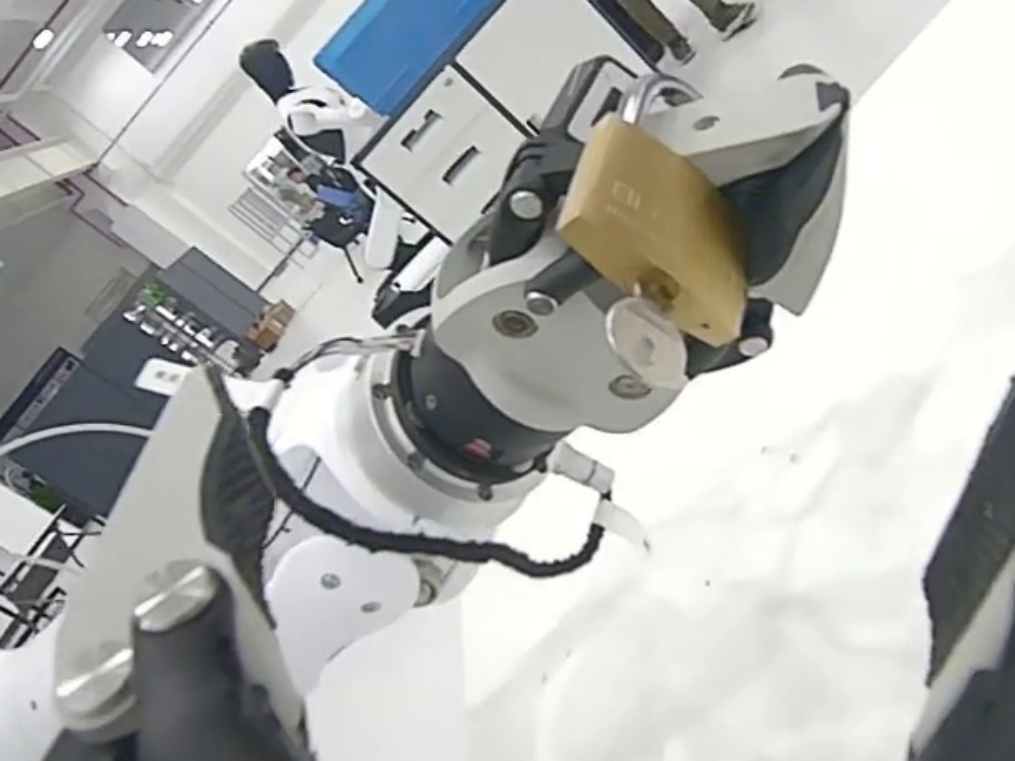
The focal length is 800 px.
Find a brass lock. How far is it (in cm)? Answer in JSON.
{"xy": [653, 215], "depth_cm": 16.6}
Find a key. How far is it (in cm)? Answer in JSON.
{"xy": [647, 343], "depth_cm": 20.0}
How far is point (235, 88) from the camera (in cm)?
592.0
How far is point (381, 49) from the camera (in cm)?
200.5
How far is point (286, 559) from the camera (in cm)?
28.3
